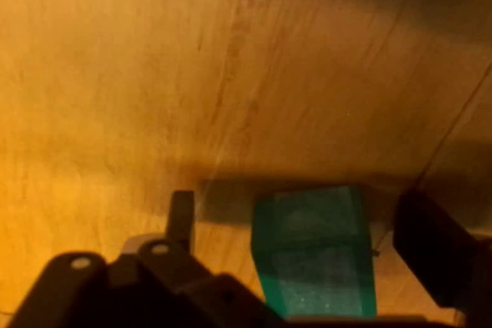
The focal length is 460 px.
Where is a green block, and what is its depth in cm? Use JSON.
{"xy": [318, 253], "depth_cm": 14.4}
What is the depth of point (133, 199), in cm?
18.3
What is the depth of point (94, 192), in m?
0.183
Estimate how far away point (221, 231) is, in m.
0.187
